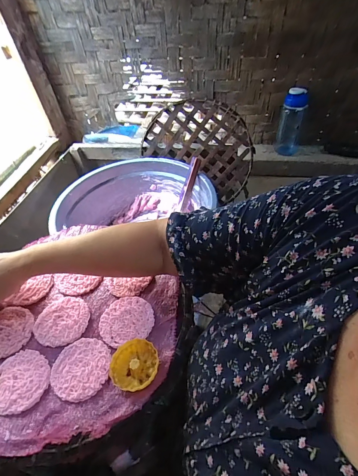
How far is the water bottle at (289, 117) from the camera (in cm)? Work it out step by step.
Edge pixels: (299, 87), (282, 155)
Real size: about 21.6 cm
Size in pixels = sqrt((299 - 282)^2 + (155 - 87)^2) = 70 px
Focal length: about 280 px
Depth = focal length * real size / size in pixels = 280 * 21.6 / 70 = 86.4 cm
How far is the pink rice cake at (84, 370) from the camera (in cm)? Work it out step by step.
Edge pixels: (81, 338), (81, 402)
Real size: about 8.5 cm
Size in pixels = 402 - 338 = 64 px
Depth = focal length * real size / size in pixels = 280 * 8.5 / 64 = 37.2 cm
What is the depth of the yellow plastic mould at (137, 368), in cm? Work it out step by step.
Edge pixels: (134, 338), (134, 392)
Real size: about 6.9 cm
Size in pixels = 392 - 338 = 54 px
Depth = focal length * real size / size in pixels = 280 * 6.9 / 54 = 35.8 cm
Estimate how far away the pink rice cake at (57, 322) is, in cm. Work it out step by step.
Edge pixels: (34, 323), (88, 323)
Real size: about 8.1 cm
Size in pixels = 88 - 34 = 54 px
Depth = focal length * real size / size in pixels = 280 * 8.1 / 54 = 42.0 cm
